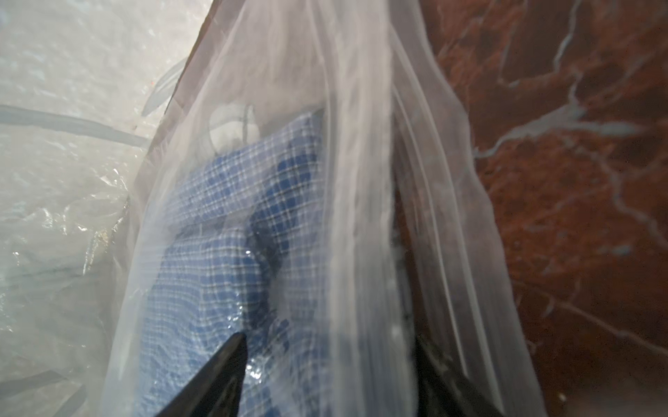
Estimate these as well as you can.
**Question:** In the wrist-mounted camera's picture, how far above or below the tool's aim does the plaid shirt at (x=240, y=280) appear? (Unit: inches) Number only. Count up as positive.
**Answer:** 0.7

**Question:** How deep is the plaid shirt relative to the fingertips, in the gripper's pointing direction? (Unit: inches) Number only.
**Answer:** 0.6

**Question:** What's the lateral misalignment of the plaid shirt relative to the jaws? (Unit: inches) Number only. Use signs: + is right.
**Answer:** -1.5

